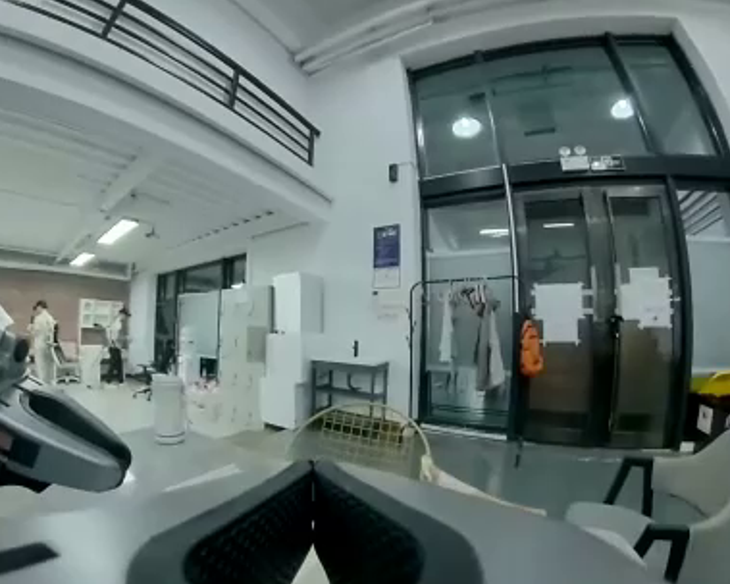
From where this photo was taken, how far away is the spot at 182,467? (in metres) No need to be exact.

0.48 metres.

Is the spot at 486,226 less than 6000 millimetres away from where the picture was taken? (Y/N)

Y.

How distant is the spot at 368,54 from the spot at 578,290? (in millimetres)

3795 millimetres.

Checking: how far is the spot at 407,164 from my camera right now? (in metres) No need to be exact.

3.03 metres.

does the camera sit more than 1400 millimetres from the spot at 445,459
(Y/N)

Y.

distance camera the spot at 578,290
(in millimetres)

2439 millimetres.

